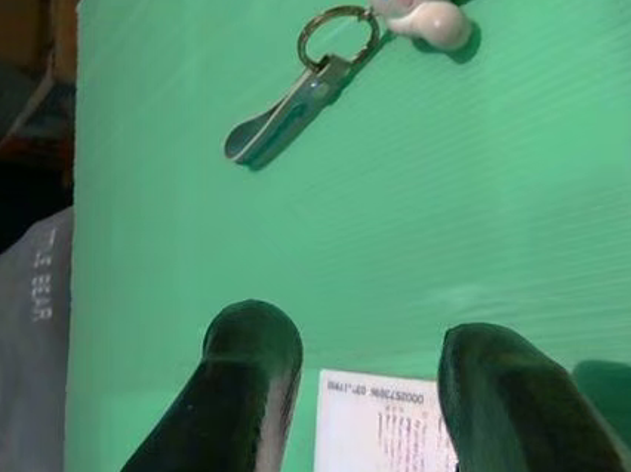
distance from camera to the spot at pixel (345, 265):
8.2 in
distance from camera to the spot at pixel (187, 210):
12.3 in
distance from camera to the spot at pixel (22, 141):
40.7 in
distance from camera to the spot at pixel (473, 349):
3.6 in
